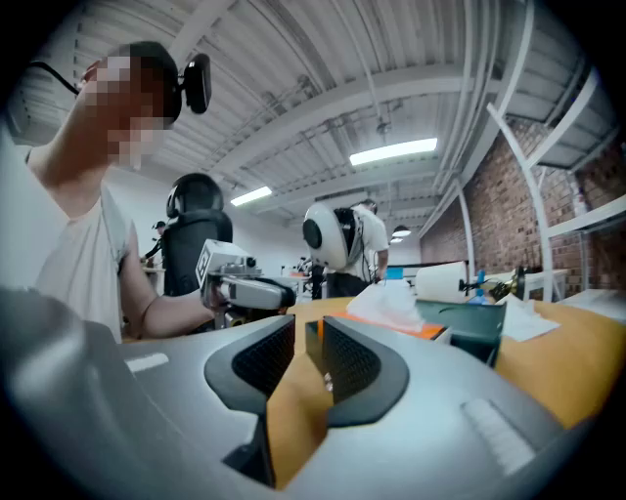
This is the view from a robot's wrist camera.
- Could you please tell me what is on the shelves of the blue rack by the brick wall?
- The rack is actually white, not blue.
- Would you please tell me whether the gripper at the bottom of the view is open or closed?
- The gripper is open, with a gap visible between its two dark jaws.
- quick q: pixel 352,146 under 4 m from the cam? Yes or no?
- Yes.
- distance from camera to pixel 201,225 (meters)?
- 0.42 m.
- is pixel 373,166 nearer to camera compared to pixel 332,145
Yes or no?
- No.
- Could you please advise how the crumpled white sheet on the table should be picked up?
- Pinch a raised fold of it gently and lift slowly so it doesn't tear.
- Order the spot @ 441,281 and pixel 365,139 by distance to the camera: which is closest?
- The spot @ 441,281.
